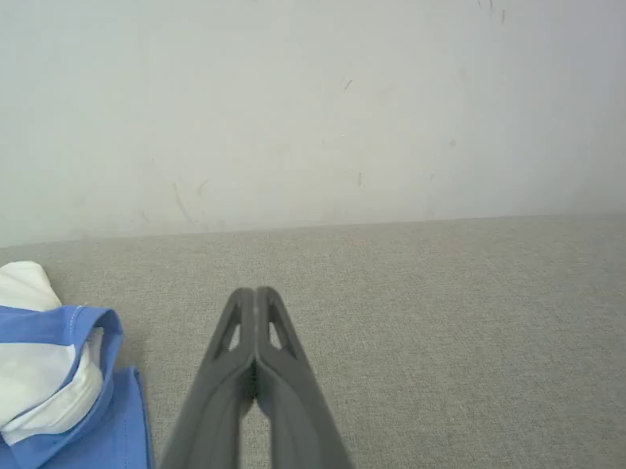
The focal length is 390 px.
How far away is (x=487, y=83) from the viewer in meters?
0.538

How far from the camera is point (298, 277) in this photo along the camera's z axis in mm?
353

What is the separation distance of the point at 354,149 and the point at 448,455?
42.2cm

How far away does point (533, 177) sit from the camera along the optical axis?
2.070 feet

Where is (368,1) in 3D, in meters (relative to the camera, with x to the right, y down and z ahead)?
(0.063, -0.268, 0.464)

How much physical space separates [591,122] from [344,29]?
38.1 centimetres

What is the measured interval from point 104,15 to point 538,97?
559 millimetres

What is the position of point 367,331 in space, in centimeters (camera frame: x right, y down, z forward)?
(3.9, 7.1, 29.2)

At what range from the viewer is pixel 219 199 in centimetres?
57.8

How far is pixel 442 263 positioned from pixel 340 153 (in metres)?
0.248

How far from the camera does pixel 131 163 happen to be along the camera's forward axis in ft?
1.731

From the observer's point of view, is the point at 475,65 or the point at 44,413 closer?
the point at 44,413

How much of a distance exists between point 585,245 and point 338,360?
0.302 metres

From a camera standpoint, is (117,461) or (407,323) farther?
(407,323)

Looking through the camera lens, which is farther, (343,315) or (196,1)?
(196,1)

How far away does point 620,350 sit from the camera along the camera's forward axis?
28.4 centimetres

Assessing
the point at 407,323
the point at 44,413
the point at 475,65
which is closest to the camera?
the point at 44,413

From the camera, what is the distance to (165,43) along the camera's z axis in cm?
45.3

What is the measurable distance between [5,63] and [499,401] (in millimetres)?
605

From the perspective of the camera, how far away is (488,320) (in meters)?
0.307

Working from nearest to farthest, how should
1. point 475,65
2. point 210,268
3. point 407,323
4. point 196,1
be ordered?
1. point 407,323
2. point 210,268
3. point 196,1
4. point 475,65

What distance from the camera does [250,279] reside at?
350mm

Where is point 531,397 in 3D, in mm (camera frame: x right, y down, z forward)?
(132, 99, 249)
